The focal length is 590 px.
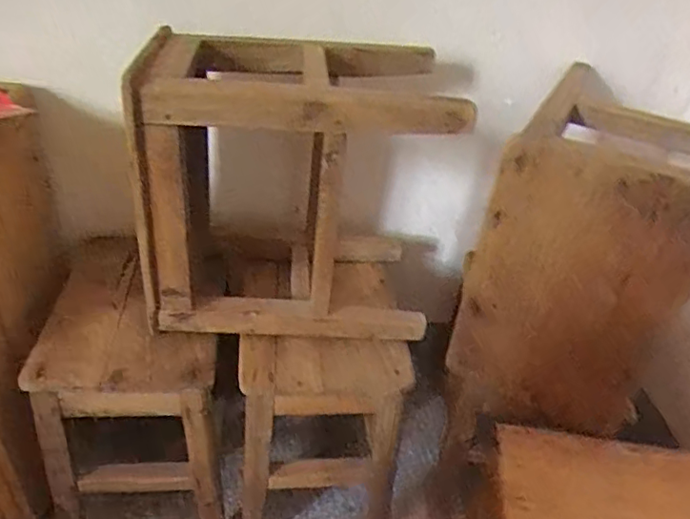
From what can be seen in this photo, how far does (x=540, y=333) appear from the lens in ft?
2.225

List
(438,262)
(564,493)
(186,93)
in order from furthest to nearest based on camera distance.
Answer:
(438,262) → (564,493) → (186,93)

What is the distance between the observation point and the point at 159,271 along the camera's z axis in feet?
2.217

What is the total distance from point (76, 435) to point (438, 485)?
57.4 cm

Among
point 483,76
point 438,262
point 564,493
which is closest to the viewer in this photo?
point 564,493

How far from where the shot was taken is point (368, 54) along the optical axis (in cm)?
76.1

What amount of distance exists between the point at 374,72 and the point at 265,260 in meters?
0.336

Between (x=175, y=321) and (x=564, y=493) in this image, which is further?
(x=175, y=321)

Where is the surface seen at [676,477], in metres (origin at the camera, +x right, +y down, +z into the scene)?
(0.372, 0.245, 0.657)

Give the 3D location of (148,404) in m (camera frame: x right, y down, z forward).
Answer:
(-0.230, 0.170, 0.683)

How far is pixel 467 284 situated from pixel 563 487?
243 millimetres

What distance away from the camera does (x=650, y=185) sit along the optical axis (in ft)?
1.757

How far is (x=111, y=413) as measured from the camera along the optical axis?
2.251ft

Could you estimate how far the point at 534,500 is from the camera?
0.608 metres

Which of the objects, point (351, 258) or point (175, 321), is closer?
point (175, 321)

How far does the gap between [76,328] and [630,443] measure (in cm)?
68.0

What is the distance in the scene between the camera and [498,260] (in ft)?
2.166

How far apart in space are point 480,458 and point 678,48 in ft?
2.183

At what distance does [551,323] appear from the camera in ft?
2.186

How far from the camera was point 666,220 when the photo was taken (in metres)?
0.546

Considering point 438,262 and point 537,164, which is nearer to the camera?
point 537,164

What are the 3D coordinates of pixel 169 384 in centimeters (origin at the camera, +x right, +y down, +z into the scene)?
(-20.4, 14.4, 67.7)

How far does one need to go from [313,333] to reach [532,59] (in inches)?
20.87
